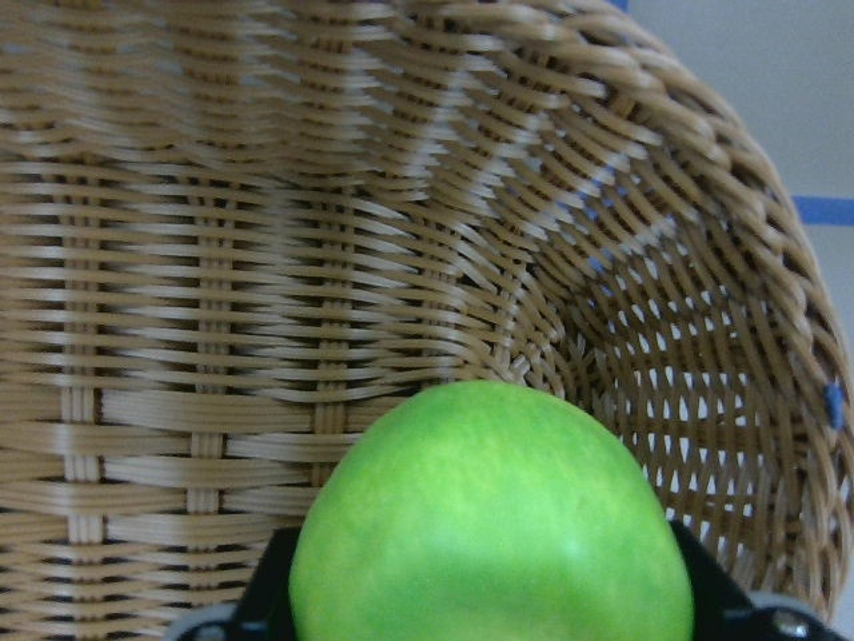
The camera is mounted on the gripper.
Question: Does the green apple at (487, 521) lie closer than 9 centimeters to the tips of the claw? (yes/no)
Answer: Yes

